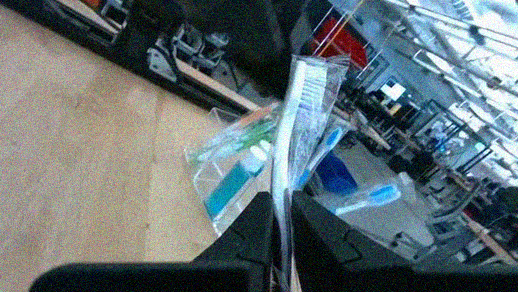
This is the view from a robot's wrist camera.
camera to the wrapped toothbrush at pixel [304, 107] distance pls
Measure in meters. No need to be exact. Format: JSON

{"result_m": 0.1}

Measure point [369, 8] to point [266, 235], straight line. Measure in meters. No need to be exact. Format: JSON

{"result_m": 5.8}

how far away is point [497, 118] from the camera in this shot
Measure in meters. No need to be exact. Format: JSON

{"result_m": 4.7}

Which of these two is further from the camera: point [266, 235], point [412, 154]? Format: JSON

{"result": "point [412, 154]"}

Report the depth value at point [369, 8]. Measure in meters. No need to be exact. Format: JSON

{"result_m": 5.0}

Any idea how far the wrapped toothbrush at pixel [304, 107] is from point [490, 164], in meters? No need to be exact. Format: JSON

{"result_m": 5.8}

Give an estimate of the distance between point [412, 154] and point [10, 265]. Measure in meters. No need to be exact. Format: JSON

{"result_m": 5.6}

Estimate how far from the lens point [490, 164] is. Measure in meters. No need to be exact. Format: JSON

{"result_m": 4.7}

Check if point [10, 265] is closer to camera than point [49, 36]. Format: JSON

{"result": true}

